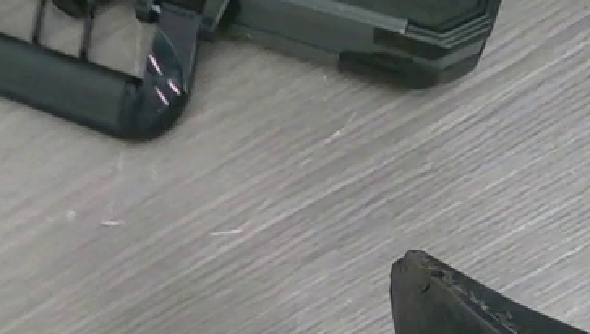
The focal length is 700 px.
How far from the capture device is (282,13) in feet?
0.86

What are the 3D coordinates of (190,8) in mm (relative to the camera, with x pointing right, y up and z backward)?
(-40, 60, -264)

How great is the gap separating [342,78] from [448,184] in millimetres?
61

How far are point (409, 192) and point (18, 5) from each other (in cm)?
19.6

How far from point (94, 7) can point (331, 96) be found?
4.54 inches

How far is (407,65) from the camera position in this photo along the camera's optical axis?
266mm

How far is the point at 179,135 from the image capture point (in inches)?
11.63

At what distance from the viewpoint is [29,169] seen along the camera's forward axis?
0.963 ft

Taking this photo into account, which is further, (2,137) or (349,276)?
(2,137)

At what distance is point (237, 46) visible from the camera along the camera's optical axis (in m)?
0.31

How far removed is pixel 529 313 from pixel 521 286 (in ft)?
0.55

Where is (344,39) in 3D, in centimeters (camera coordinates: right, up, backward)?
(1.7, 4.7, -26.4)

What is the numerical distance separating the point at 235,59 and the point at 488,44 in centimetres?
10.5

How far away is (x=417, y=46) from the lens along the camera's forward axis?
0.823 feet

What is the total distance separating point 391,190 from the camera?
284mm

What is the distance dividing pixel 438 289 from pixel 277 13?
15.9 cm

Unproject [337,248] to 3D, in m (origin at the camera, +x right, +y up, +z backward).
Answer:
(0.016, -0.032, -0.277)

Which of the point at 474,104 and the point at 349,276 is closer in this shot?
the point at 349,276

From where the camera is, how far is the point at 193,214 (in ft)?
0.93

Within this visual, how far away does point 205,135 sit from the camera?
29.5 cm
